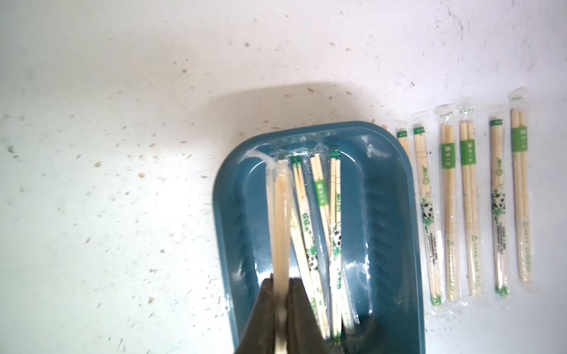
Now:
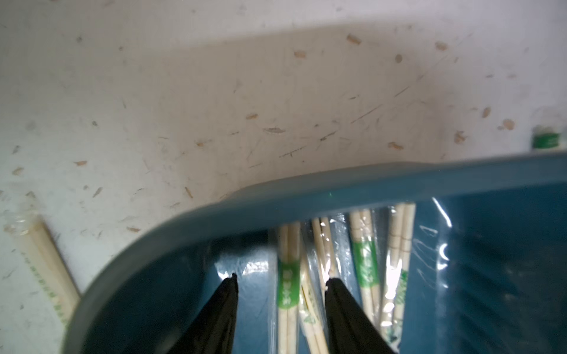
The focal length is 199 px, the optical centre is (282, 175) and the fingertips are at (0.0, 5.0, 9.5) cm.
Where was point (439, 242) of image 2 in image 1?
[358, 182]
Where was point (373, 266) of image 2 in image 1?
[324, 193]
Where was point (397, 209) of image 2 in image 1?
[331, 162]
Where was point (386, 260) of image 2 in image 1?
[330, 187]
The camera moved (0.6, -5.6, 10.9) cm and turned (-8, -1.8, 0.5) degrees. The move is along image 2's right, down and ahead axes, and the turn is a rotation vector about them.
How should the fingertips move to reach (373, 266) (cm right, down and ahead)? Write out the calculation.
Match in image 1: (324, 193)
Lens distortion: small
With the camera's turn undone = (324, 193) rotated by (8, 1.8, -0.5) degrees = (330, 165)
Parallax in y = 165 − 266 = -101 px
Pixels from centre = 165 − 175 = -10 px
Depth = (focal length × move down − pixels from centre × move ahead) / parallax = (199 × (-5.6) − (-10) × 10.9) / (-101) = (-1114.4 − (-109)) / (-101) = -1005.4 / (-101) = 10.0 cm
Right of the camera ≈ 4.5 cm
Down from the camera ≈ 4.2 cm
Offset = (right, down, depth) − fingertips = (4.5, 4.2, 10.0) − (0.0, 5.0, 9.5) = (4.5, -0.8, 0.5) cm
Between the fingers? maybe
